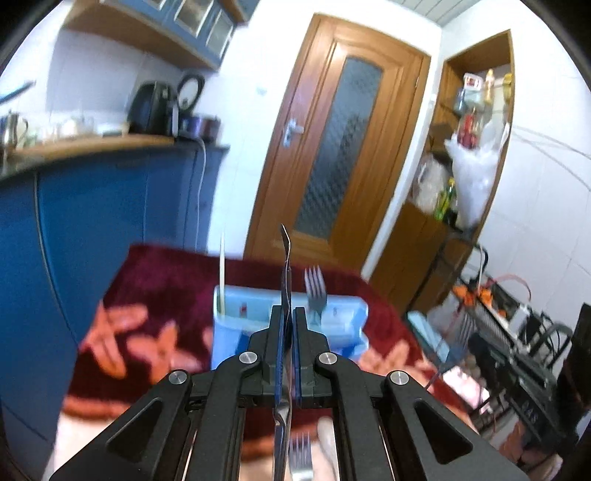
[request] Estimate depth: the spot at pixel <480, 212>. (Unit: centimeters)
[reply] 59.0 cm, roughly.
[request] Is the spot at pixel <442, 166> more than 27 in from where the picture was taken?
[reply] yes
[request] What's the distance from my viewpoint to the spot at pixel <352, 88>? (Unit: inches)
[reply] 43.9 in from the camera.
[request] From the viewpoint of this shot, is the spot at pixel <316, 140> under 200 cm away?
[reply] yes
